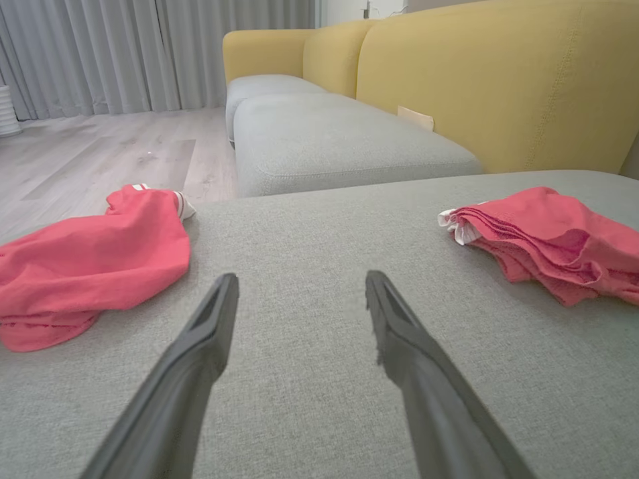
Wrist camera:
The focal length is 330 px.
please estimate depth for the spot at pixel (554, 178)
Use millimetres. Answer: Around 557 millimetres.
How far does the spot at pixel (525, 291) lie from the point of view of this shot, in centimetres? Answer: Around 28.7 centimetres.
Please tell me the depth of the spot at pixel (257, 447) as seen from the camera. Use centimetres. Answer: Around 17.7 centimetres.
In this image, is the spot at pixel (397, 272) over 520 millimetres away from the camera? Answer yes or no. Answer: No.
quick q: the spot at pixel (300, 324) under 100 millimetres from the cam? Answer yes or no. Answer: No.
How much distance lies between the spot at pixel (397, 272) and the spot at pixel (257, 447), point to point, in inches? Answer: Around 7.3 inches.
